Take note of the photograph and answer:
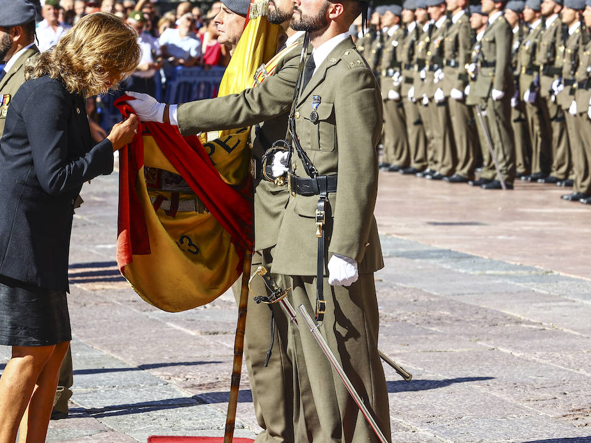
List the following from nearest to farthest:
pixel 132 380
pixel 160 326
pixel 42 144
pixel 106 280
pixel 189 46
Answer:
pixel 42 144 → pixel 132 380 → pixel 160 326 → pixel 106 280 → pixel 189 46

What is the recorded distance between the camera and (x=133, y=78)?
29.5 m

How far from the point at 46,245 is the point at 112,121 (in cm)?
2417

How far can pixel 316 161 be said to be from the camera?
24.9ft

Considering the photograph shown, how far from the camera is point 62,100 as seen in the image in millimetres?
7535

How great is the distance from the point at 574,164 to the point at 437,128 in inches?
132

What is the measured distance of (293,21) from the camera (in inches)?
300

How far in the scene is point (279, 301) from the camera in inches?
313

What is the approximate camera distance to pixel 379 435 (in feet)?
24.2

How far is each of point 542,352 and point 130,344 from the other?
219 centimetres

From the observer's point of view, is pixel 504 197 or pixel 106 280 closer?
pixel 106 280

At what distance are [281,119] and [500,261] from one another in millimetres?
8685

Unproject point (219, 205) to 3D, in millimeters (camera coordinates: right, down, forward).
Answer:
(-273, -58, 8243)

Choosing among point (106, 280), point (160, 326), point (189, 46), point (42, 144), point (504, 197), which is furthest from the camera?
point (189, 46)

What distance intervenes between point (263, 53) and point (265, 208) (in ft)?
2.51

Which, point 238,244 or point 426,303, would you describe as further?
point 426,303

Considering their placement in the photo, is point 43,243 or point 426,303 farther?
point 426,303

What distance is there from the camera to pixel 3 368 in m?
11.4

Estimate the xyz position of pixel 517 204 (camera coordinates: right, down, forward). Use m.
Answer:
(2.22, -0.17, 22.85)

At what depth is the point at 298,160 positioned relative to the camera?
303 inches

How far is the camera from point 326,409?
302 inches

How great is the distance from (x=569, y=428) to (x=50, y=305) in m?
2.56

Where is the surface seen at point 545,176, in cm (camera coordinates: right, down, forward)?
(297, -54, 2715)
